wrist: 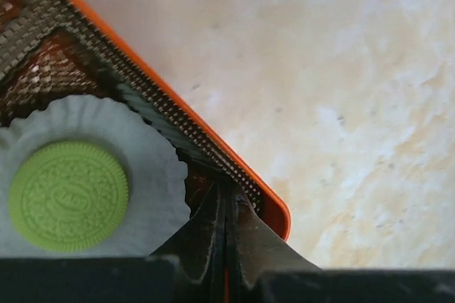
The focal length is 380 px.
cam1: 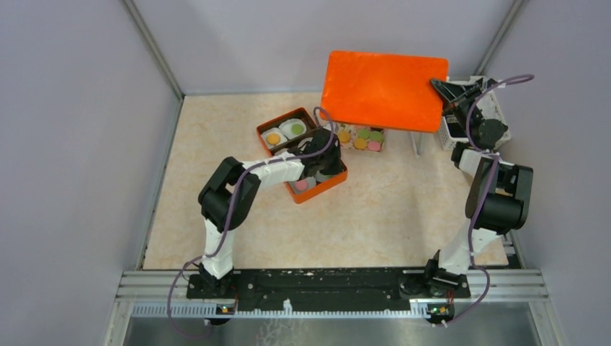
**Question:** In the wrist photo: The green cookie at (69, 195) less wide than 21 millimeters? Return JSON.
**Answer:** {"result": false}

